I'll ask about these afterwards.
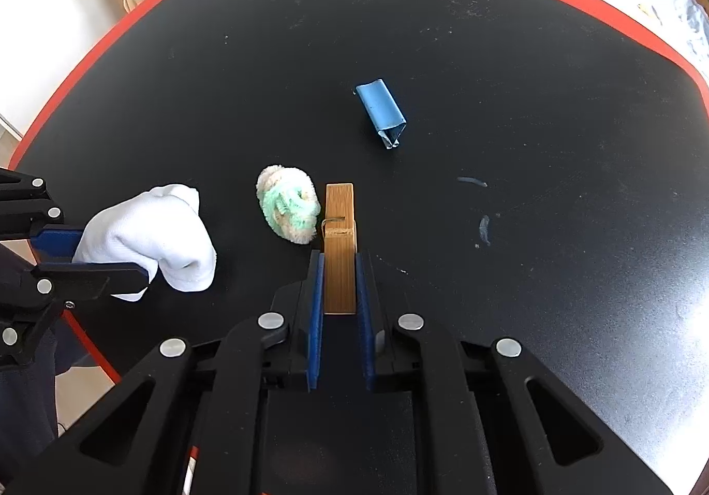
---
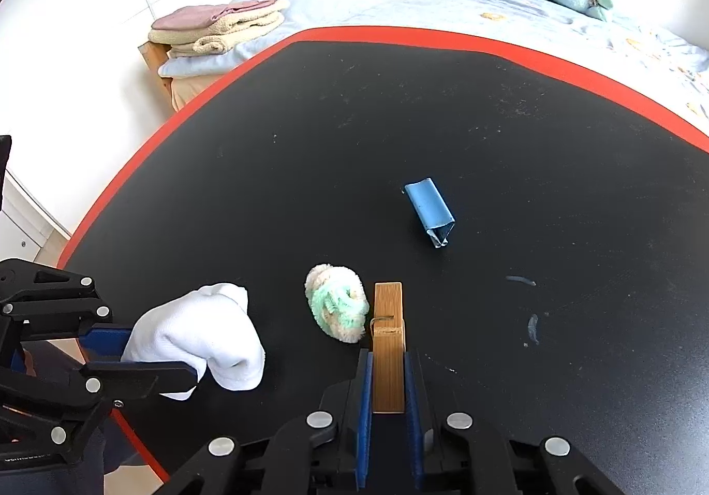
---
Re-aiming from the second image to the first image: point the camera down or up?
Down.
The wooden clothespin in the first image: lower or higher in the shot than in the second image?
Higher.
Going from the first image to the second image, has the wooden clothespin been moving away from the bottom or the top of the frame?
The top.
